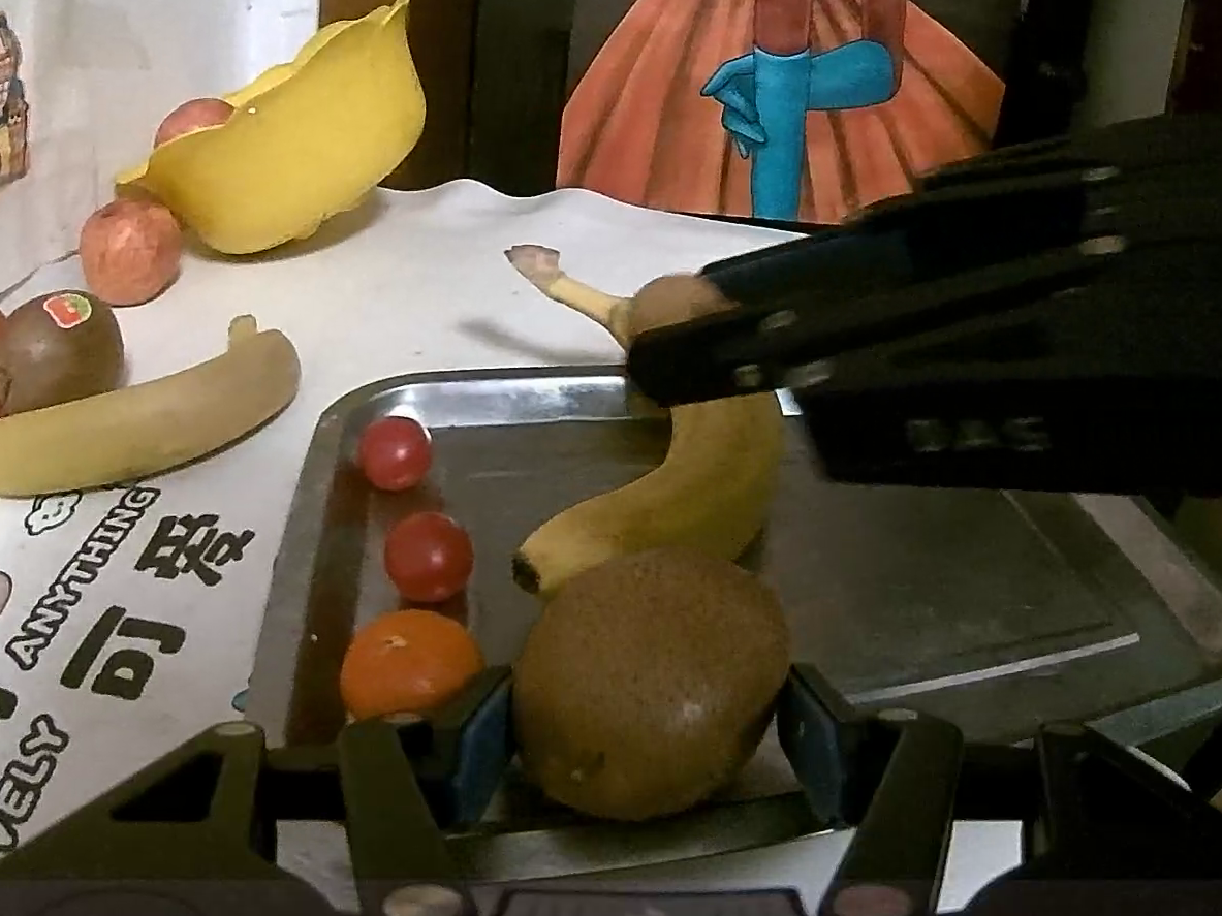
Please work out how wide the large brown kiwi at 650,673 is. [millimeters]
48 millimeters

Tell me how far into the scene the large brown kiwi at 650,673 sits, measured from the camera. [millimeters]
133 millimeters

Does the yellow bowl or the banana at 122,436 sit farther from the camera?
the yellow bowl

